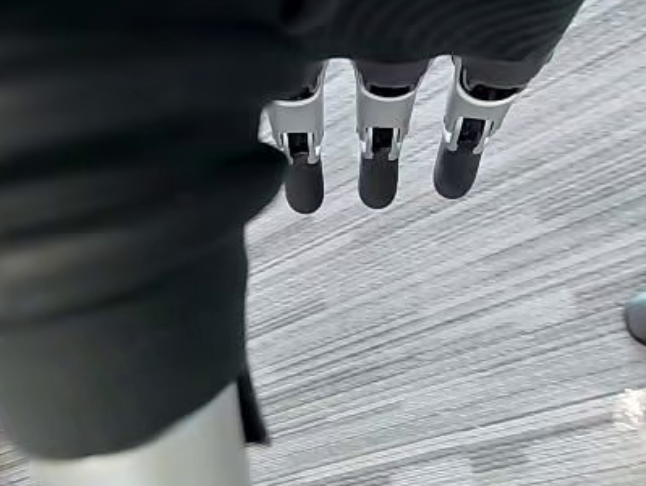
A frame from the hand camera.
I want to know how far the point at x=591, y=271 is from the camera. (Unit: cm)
52.8 centimetres
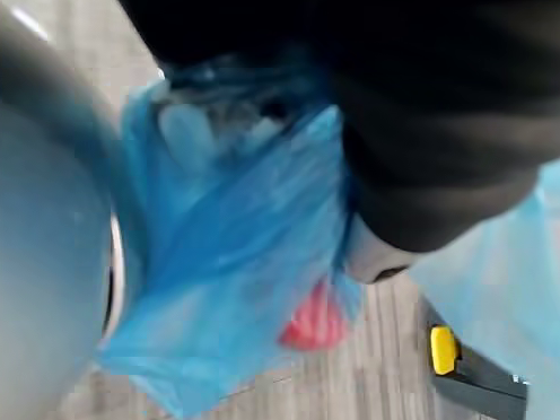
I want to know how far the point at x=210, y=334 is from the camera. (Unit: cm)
8.8 centimetres
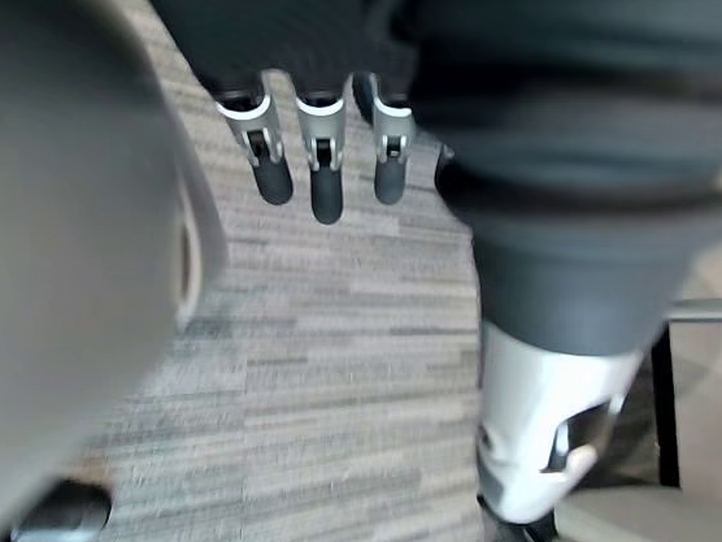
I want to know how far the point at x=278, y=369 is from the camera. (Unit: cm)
60.1 centimetres
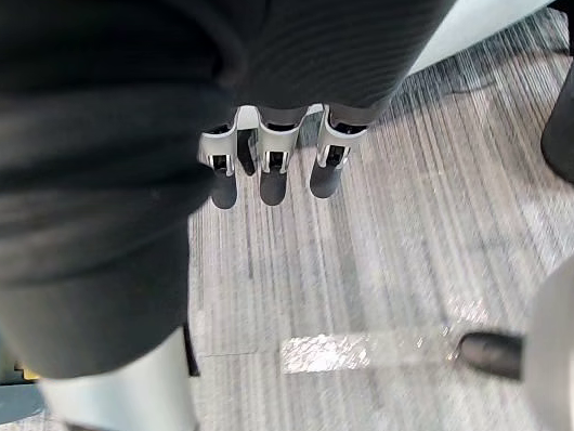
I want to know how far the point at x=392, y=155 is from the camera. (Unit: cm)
62.5 centimetres
